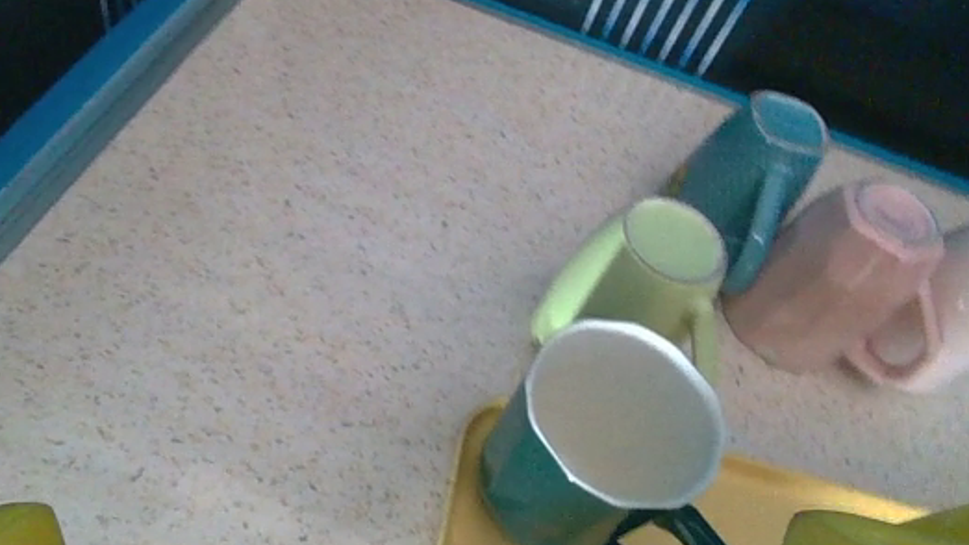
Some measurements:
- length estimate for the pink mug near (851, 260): 12.6 cm
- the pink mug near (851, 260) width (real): 7.7 cm
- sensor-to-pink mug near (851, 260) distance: 39.5 cm
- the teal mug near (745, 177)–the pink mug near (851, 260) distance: 8.1 cm
